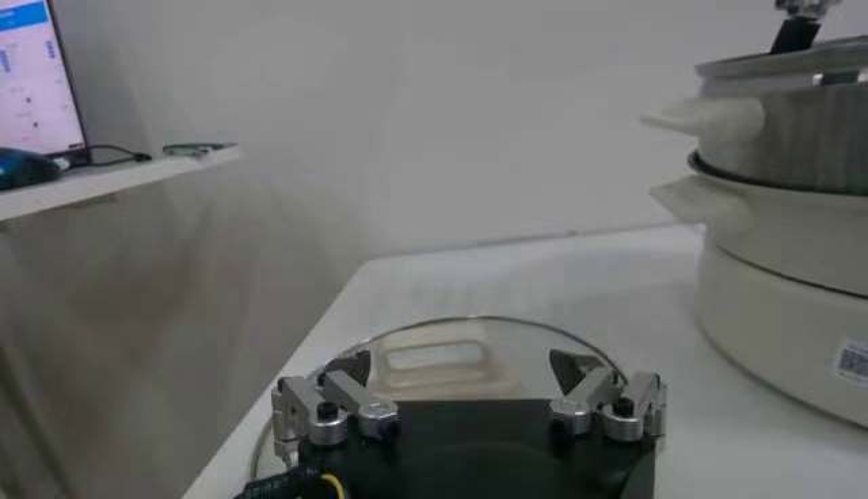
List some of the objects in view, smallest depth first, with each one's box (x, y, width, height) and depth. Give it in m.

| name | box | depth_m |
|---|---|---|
| metal steamer pot | [643, 37, 225, 160] | 0.240 |
| white electric cooker | [643, 37, 225, 389] | 0.259 |
| glass pot lid | [250, 317, 374, 162] | 0.315 |
| black computer mouse | [0, 148, 61, 43] | 0.396 |
| computer monitor | [0, 0, 87, 163] | 0.642 |

